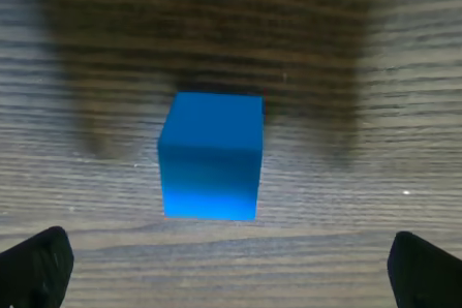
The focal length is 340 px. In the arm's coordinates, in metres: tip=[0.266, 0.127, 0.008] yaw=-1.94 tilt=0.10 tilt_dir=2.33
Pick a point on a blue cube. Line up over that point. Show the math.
Blue cube: pixel (211, 157)
Spot straight below the gripper: (234, 185)
Gap right in the image ~ -0.005 m
Gap up in the image ~ 0.033 m
Image right, in the arm's axes = (cos(yaw), sin(yaw)) = (cos(-1.94), sin(-1.94)) = (-0.361, -0.933)
Image up, in the arm's axes = (-sin(yaw), cos(yaw)) = (0.933, -0.361)
Move = gap right * image right + gap up * image up = -0.005 * (-0.361, -0.933) + 0.033 * (0.933, -0.361) = (0.033, -0.007) m
Goal = tip + move = (0.266, 0.127) + (0.033, -0.007) = (0.299, 0.120) m
Distance to move = sqrt(0.033**2 + (-0.007)**2) = 0.034 m
Lined up to begin with (within 0.02 m)? 0.034 >= 0.02, so no
